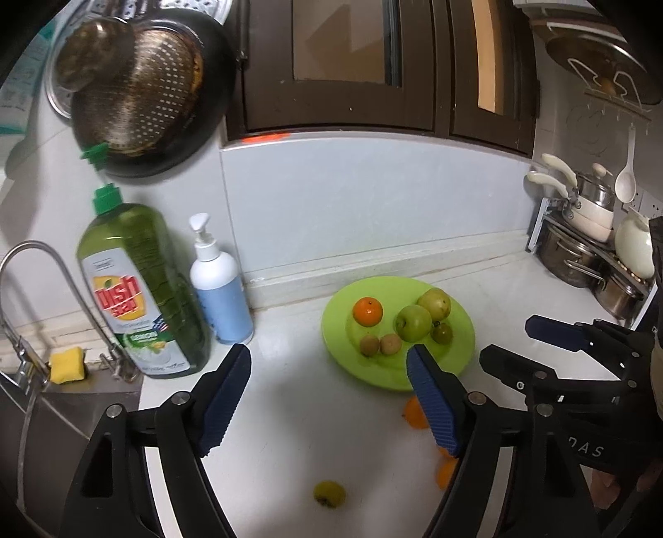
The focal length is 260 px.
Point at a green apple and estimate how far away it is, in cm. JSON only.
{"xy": [413, 322], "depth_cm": 30.9}
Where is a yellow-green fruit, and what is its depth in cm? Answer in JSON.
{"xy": [330, 493], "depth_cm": 16.3}
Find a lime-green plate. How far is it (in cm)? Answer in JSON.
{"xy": [397, 292], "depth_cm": 41.0}
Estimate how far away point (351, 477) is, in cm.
19.4
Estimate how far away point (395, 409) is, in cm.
25.6
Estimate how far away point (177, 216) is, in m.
0.292
